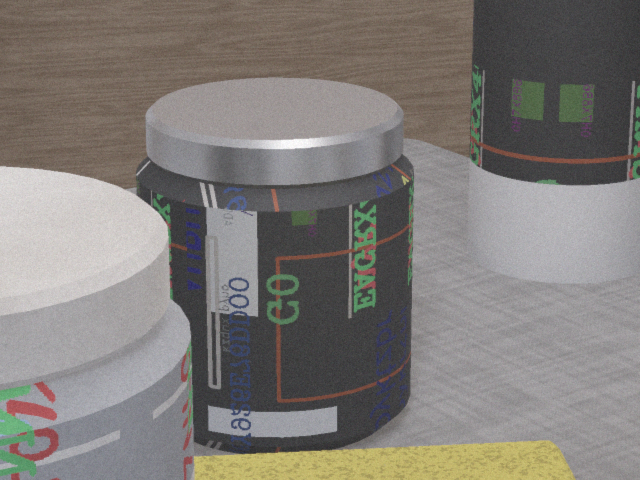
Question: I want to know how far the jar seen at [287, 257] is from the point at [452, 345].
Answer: 13.0 centimetres

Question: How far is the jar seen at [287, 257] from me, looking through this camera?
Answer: 53.0 centimetres or so.

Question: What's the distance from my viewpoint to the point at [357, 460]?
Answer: Approximately 49.1 centimetres.

